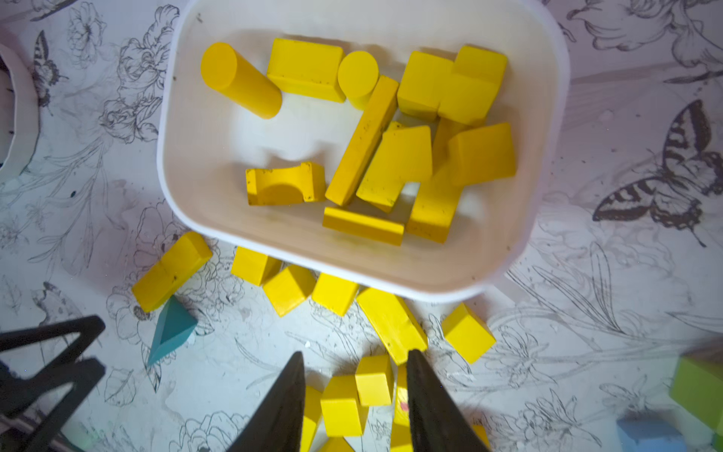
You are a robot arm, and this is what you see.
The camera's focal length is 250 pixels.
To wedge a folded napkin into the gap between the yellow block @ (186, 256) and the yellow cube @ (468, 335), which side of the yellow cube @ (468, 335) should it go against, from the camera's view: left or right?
Left

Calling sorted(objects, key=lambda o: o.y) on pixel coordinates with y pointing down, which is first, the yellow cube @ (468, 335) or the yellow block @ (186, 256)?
The yellow block

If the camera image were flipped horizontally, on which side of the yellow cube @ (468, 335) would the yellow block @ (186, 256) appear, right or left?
Right

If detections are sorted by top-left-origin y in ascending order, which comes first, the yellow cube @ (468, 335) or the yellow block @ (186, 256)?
The yellow block

